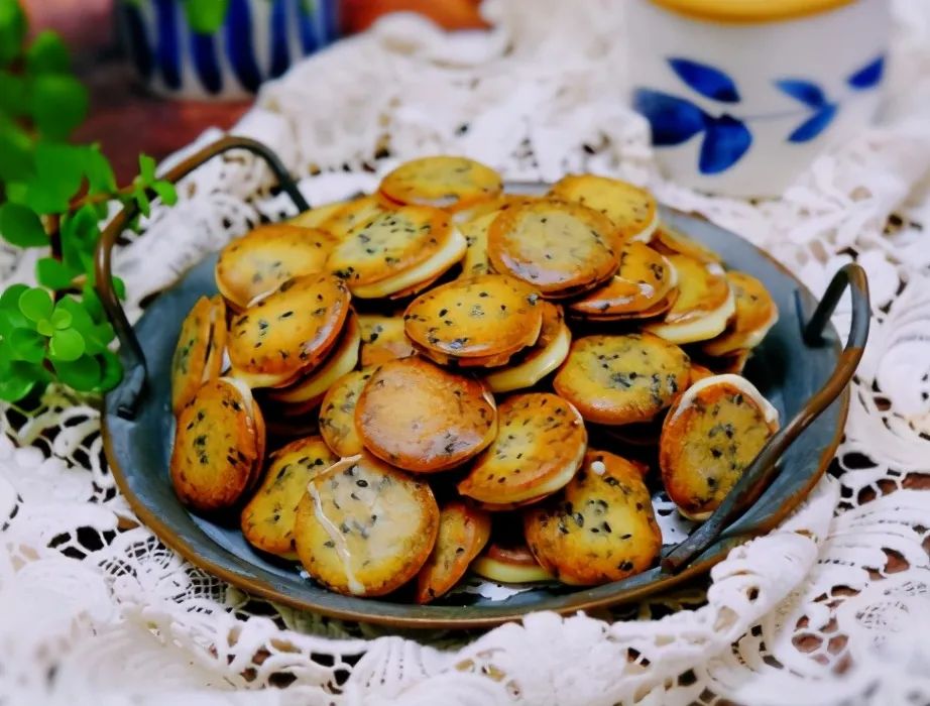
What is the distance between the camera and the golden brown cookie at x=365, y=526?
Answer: Roughly 44.0 cm.
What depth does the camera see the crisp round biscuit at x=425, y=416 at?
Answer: Around 44.4 cm.
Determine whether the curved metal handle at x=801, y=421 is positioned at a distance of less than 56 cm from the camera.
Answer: yes
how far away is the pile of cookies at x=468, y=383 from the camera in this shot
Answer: I'd estimate 45.4 cm.
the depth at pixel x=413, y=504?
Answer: Approximately 44.1 cm.
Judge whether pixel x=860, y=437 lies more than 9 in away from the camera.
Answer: yes
